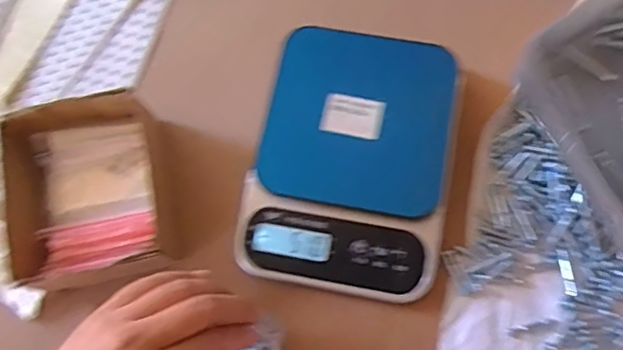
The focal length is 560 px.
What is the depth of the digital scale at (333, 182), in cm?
43.0
